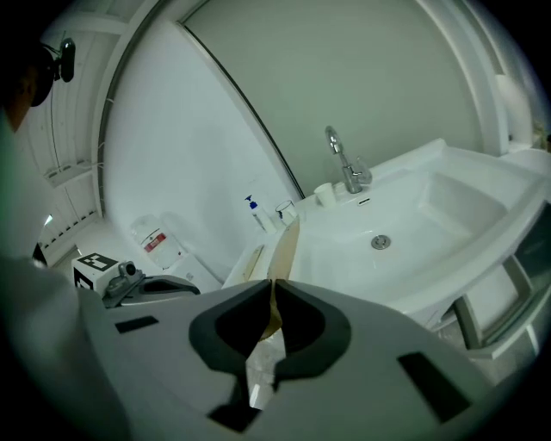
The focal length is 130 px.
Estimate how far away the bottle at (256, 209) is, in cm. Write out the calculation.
Real size ≈ 19.4 cm
Endpoints: (246, 197), (273, 232)
Size in pixels = sqrt((273 - 246)^2 + (232 - 197)^2) = 44 px
Distance from the camera = focal length * real size / size in pixels = 130 * 19.4 / 44 = 57.3 cm
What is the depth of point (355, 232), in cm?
44.7
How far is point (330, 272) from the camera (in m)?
0.396
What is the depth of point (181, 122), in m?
0.525
